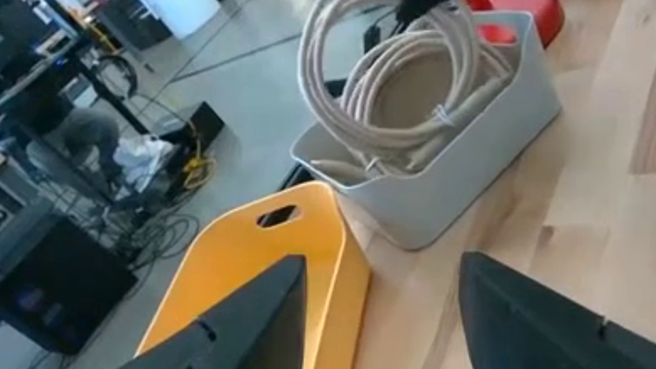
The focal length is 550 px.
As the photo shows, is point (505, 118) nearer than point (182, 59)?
Yes

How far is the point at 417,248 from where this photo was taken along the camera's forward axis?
0.412 m

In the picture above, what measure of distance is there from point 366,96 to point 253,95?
11.278ft

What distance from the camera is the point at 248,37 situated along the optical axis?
4841 mm

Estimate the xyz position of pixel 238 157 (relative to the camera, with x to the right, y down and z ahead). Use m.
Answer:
(-0.520, -0.158, 3.189)

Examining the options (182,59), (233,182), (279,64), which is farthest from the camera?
(182,59)

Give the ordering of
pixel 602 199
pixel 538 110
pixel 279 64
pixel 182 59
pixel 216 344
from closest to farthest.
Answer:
1. pixel 216 344
2. pixel 602 199
3. pixel 538 110
4. pixel 279 64
5. pixel 182 59

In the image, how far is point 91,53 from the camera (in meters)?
3.397

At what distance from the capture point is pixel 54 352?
2572 mm

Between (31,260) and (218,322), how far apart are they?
272.9 centimetres

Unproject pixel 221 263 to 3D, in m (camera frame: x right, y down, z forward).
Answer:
(-0.089, 0.067, 0.461)

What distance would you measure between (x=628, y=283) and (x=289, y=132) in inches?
110.80

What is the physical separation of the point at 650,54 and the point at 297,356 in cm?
42.6

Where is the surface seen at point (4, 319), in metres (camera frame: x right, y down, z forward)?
(-1.429, 0.595, 2.403)

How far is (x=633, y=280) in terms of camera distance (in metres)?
0.296

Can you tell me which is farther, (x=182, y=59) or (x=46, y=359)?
(x=182, y=59)

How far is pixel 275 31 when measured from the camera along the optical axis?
4519 millimetres

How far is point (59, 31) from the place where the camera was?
3.119 meters

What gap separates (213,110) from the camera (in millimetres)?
3762

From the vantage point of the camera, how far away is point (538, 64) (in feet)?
1.313

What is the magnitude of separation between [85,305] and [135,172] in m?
1.046

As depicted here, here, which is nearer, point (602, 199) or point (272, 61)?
point (602, 199)

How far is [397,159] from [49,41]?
3248 millimetres
